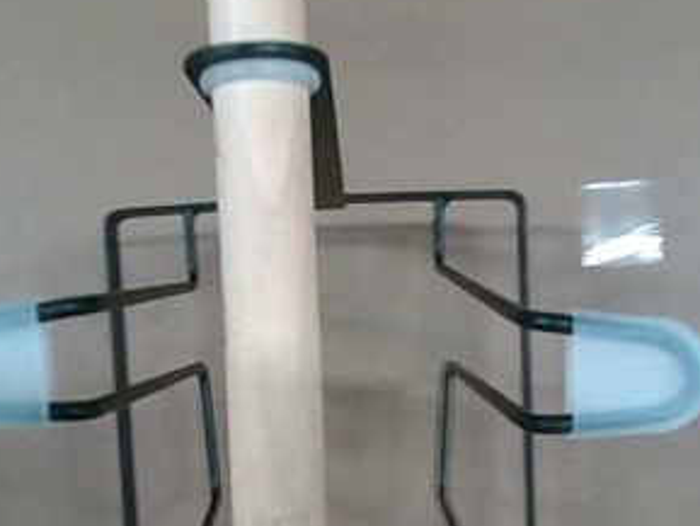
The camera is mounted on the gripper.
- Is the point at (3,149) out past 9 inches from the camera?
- Yes
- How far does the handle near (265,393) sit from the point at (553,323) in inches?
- Around 3.2 inches
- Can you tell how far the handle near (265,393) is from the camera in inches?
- Around 5.1 inches
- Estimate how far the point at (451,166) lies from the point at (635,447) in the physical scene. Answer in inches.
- Around 4.7 inches
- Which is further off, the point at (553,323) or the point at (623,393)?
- The point at (553,323)
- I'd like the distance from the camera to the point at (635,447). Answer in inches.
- Around 12.9 inches
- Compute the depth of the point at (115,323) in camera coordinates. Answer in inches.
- Around 13.0 inches
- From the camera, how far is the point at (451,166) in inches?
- Around 13.4 inches
